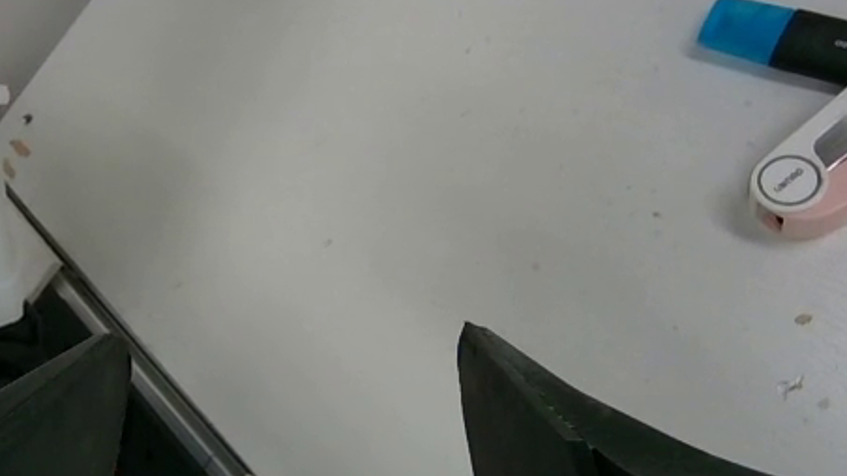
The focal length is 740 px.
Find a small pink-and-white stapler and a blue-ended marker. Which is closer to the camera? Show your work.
Small pink-and-white stapler: pixel (846, 162), depth ≈ 27.4 cm
Blue-ended marker: pixel (795, 40), depth ≈ 30.6 cm
Comparison: 27.4 < 30.6
Closer to the camera: small pink-and-white stapler
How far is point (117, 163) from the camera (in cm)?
50.7
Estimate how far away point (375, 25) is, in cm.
43.8
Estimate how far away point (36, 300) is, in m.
0.498
